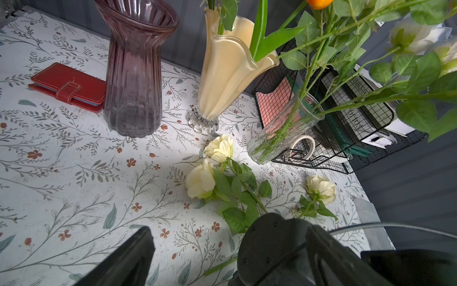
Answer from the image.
Prompt: The green stem at pixel (218, 267) is the goal: which vertical direction on screen gets the red wallet at pixel (75, 87) there?
Response: Down.

Prompt: With this view, which vertical direction should the gripper go to line up with the cream-yellow vase at pixel (230, 70)?
Response: Up.

Prompt: in the image, relative to the red wallet at pixel (75, 87), is the cream-yellow vase at pixel (230, 70) left or right?
Response: Right.

Prompt: What horizontal direction, left or right, takes the green stem at pixel (218, 267) to the red wallet at pixel (75, 87) in this picture?
Response: Left.

